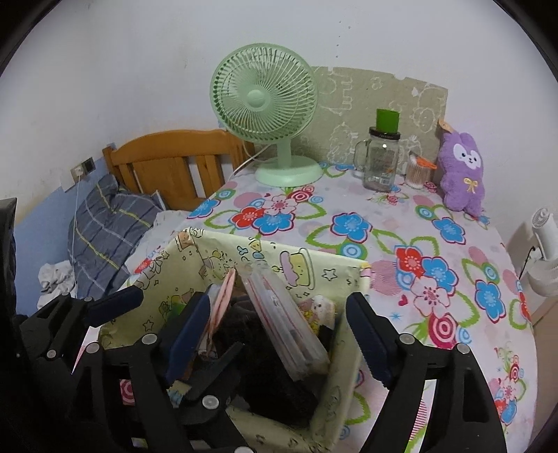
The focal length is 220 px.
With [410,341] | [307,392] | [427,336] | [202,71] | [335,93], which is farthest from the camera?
[202,71]

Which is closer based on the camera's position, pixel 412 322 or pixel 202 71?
pixel 412 322

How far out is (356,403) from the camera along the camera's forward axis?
15.4cm

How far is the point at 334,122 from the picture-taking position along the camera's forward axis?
513mm

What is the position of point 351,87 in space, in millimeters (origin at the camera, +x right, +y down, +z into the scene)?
(192, -391, 430)

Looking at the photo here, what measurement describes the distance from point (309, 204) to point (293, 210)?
39 mm

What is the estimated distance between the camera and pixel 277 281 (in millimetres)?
186

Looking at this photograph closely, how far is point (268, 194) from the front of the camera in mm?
465

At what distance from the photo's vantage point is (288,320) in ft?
0.487

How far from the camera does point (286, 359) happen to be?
0.433 feet

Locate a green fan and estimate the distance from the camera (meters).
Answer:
[263,101], 0.327 meters

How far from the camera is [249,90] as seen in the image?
0.318 meters

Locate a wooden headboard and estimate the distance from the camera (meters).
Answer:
(174,163), 0.758 meters

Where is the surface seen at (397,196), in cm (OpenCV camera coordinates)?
(27.4, -9.7, 43.0)

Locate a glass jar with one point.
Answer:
(381, 163)

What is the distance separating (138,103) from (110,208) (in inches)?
20.08

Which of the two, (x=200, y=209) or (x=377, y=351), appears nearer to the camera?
(x=377, y=351)

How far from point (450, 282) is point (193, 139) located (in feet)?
2.649

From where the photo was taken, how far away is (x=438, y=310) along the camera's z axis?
0.702ft

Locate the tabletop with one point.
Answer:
(348, 206)

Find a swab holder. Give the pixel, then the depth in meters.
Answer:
[416, 173], 0.434 meters

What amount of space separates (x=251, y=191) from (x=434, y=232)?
40.1cm
